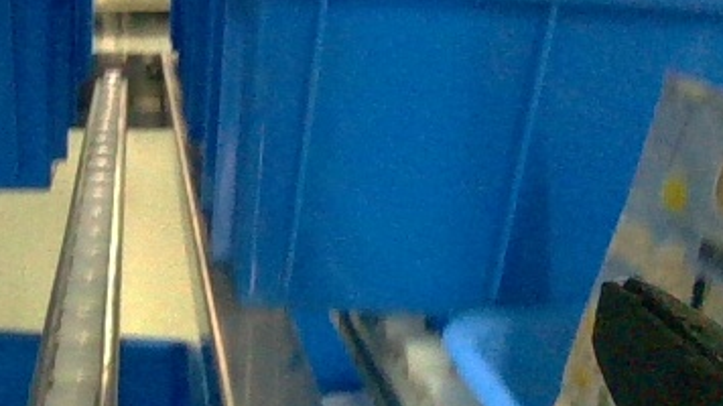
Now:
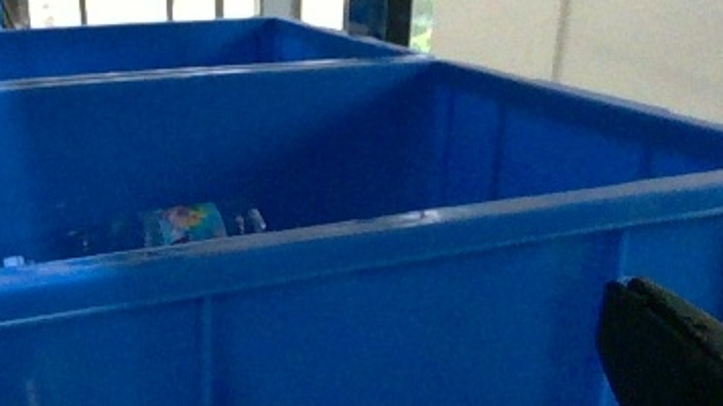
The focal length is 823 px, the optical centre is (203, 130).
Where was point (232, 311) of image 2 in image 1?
[571, 27]
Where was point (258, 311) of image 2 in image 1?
[592, 33]
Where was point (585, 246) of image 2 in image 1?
out of view
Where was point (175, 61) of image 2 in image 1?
out of view
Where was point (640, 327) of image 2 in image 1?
on the gripper
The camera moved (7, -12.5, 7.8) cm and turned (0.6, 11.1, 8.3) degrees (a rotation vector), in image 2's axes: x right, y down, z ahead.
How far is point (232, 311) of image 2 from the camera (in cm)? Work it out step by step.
In image 1: (571, 27)
Lens distortion: small
Corrected for the turn = (571, 27) rotated by (-0.6, -11.1, -8.3) degrees = (377, 4)
Parallax in y = 4 - 311 = -307 px
Pixels from centre = 4 - 130 = -126 px
Depth = (focal length * move down - pixels from centre * move ahead) / parallax = (823 * (-12.5) - (-126) * 7.8) / (-307) = (-10287.5 - (-982.8)) / (-307) = -9304.7 / (-307) = 30.3 cm
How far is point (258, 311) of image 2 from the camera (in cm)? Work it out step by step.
In image 1: (592, 33)
Lens distortion: small
Corrected for the turn = (592, 33) rotated by (-0.6, -11.1, -8.3) degrees = (396, 7)
Parallax in y = 7 - 311 = -304 px
Pixels from centre = 7 - 130 = -123 px
Depth = (focal length * move down - pixels from centre * move ahead) / parallax = (823 * (-12.5) - (-123) * 7.8) / (-304) = (-10287.5 - (-959.4)) / (-304) = -9328.1 / (-304) = 30.7 cm
